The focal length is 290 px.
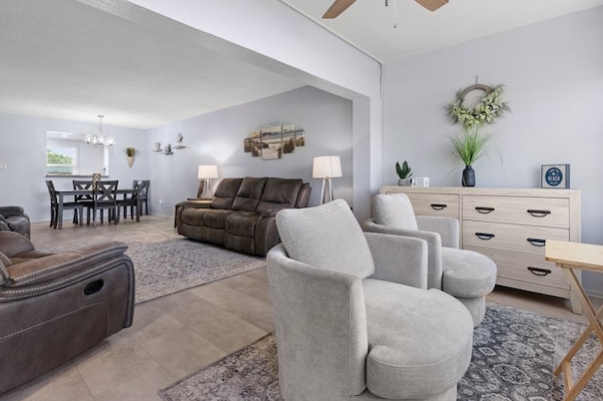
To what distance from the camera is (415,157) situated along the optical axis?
3.55m

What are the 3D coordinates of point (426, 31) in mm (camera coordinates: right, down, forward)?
(1247, -1689, 2961)

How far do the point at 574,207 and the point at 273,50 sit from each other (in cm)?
267

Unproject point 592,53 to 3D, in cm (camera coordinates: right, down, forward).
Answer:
(249, -126, 257)

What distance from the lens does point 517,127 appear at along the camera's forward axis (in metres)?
2.91

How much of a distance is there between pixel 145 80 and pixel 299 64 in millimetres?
2911

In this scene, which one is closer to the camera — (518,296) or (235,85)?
(518,296)

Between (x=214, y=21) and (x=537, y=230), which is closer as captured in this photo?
(x=214, y=21)

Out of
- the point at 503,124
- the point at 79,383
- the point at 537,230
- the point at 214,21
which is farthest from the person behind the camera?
the point at 503,124

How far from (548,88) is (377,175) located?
1783mm

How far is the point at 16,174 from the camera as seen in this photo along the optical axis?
6.23m

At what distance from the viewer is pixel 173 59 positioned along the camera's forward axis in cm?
357

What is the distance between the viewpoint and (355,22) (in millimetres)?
2778

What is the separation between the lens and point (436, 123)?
3380 mm

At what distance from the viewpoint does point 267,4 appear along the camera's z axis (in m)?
2.35

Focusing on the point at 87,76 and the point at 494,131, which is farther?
the point at 87,76

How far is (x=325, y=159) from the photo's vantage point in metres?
3.77

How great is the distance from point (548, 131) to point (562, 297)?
149cm

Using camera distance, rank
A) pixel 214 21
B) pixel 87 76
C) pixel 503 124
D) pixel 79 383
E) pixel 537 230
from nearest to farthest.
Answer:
pixel 79 383 → pixel 214 21 → pixel 537 230 → pixel 503 124 → pixel 87 76

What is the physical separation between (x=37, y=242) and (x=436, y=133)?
5822mm

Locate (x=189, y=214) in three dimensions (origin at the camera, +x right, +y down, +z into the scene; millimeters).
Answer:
(-1856, 240, 4750)

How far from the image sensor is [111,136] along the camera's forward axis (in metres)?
7.56

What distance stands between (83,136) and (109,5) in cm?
746
